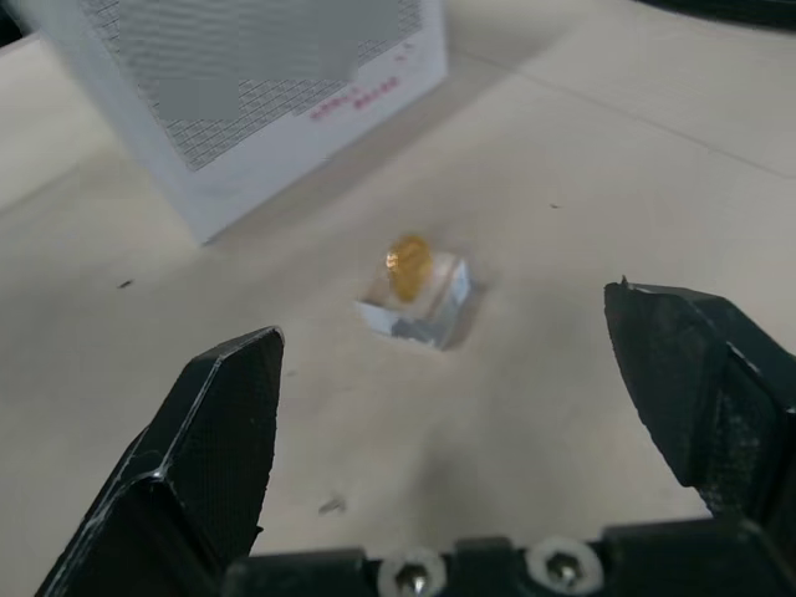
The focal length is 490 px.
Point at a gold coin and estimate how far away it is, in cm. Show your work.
Pixel: (411, 261)
Edges: (403, 236), (417, 294)
Size in the image = √((417 − 403)² + (294 − 236)²) = 60 px
Actual size ≈ 2.1 cm
Depth = focal length × actual size / size in the image = 490 × 2.1 / 60 = 17.1 cm
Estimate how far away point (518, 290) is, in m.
0.186
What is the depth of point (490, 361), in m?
0.168
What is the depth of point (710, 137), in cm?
22.7
